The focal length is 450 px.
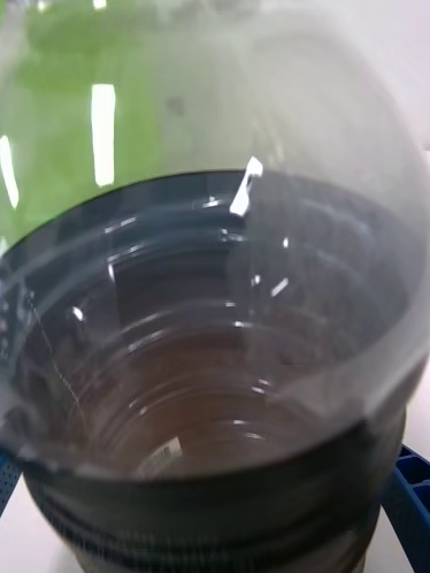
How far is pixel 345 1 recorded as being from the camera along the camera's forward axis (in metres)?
0.330

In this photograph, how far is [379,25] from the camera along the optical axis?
0.341 metres

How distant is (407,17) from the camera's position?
0.338 meters

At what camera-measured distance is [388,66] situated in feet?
1.178

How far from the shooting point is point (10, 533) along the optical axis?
154 mm

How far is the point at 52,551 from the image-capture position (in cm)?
14.8

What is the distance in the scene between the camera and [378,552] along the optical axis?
0.460 ft
